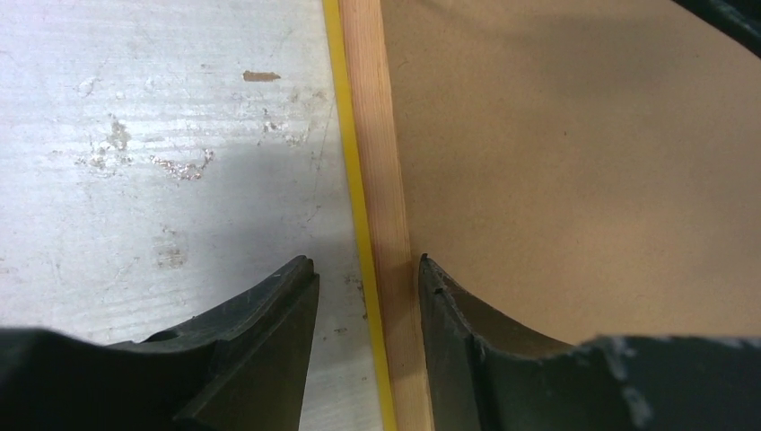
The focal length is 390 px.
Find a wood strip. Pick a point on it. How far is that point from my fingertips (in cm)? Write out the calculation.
Where the fingertips would meet: pixel (365, 264), depth ~ 14.9 cm
Wood strip: pixel (363, 39), depth ~ 13.7 cm
Forward = object depth - fingertip depth = 13.7 - 14.9 = -1.2 cm
Right of the fingertips ~ 0.0 cm
Down from the fingertips ~ -8.1 cm
Total distance = sqrt(forward**2 + right**2 + down**2) = sqrt((-1.2)**2 + 0.0**2 + (-8.1)**2) = 8.2 cm
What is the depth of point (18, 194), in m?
0.120
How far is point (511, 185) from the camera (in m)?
0.168
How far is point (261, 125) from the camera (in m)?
0.140
